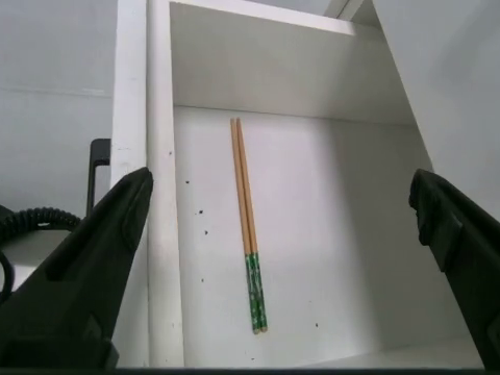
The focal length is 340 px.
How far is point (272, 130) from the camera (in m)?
0.413
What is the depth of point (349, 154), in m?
0.430
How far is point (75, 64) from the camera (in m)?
0.778
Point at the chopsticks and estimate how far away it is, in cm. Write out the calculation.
Position in the image: (245, 218)
Edges: (234, 119), (260, 332)
Span in pixels = sqrt((260 - 234)^2 + (332 - 119)^2) = 215 px
Physical span ≈ 23.2 cm
Distance from the camera = focal length * physical span / span in pixels = 340 * 23.2 / 215 = 36.7 cm
